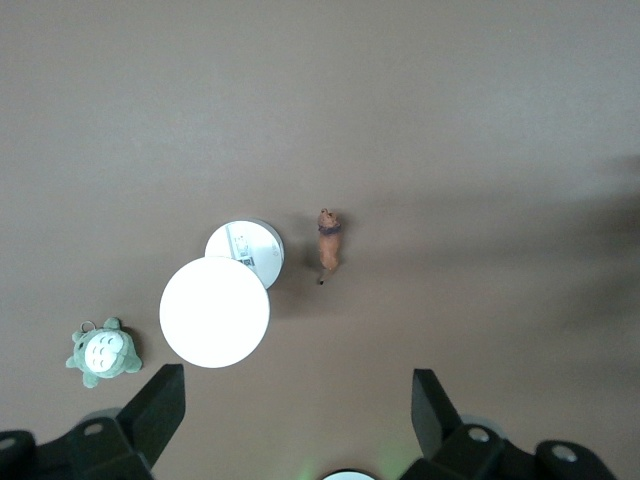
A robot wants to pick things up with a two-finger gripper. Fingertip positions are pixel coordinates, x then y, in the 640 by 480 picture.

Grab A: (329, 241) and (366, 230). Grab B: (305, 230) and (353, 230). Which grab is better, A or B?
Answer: B

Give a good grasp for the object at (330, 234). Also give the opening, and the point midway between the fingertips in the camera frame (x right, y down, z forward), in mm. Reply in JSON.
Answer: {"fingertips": [[313, 240], [346, 238]], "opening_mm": 50, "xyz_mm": [10, -7, 575]}

